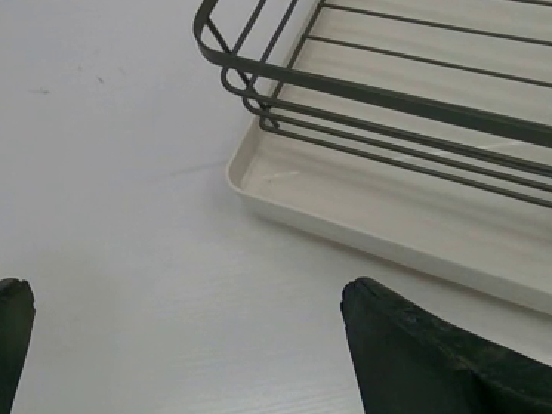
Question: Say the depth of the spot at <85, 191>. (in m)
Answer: approximately 0.423 metres

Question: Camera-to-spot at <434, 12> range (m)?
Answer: approximately 0.414 metres

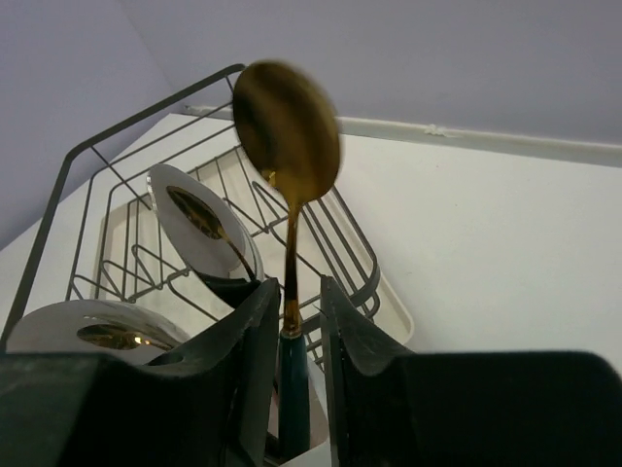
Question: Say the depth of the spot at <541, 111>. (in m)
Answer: approximately 0.408 metres

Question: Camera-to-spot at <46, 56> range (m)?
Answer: approximately 0.680 metres

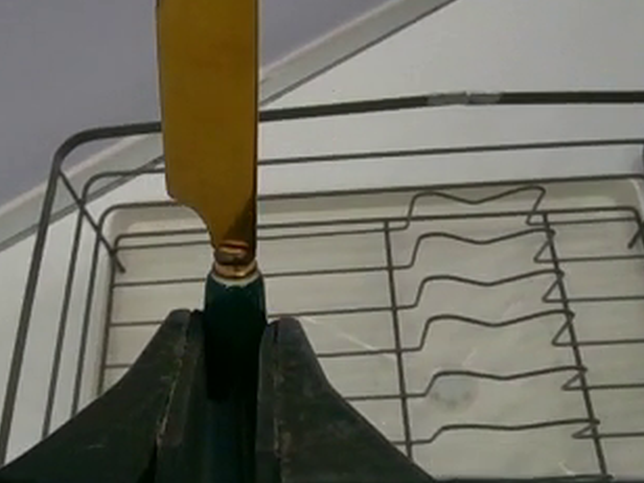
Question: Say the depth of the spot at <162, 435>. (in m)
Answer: approximately 0.087 metres

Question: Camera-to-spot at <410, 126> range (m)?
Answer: approximately 0.681 metres

